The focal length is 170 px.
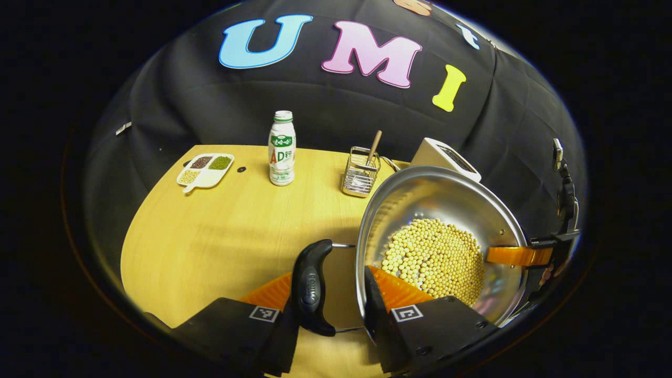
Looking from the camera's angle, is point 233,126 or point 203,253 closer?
point 203,253

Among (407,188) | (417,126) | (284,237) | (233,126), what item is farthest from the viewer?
(417,126)

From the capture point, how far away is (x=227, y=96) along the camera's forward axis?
1.383 ft

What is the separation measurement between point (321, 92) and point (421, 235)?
1.942 ft

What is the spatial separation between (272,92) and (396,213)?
1.945ft

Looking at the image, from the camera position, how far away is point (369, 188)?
42.7cm

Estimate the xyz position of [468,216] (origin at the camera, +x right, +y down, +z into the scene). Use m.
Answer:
(0.241, 0.051, 0.232)

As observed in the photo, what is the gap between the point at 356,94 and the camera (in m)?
0.533

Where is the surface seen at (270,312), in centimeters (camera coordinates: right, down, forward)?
(-3.5, 7.4, 6.3)

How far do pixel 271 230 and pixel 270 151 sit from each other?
196 millimetres

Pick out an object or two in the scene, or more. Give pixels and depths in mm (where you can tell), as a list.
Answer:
- toaster (445,159): 369 mm
- pot (441,210): 240 mm
- black handle (311,286): 92 mm
- bottle (282,149): 342 mm
- soybeans (436,260): 186 mm
- wire basket (360,173)

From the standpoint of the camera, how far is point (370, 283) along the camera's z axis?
102 millimetres

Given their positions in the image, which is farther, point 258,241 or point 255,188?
point 255,188

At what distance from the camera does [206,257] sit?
0.223 metres

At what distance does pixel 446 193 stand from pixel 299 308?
0.859ft

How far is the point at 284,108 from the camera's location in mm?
529

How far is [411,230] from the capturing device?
0.734 feet

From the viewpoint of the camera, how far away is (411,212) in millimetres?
231
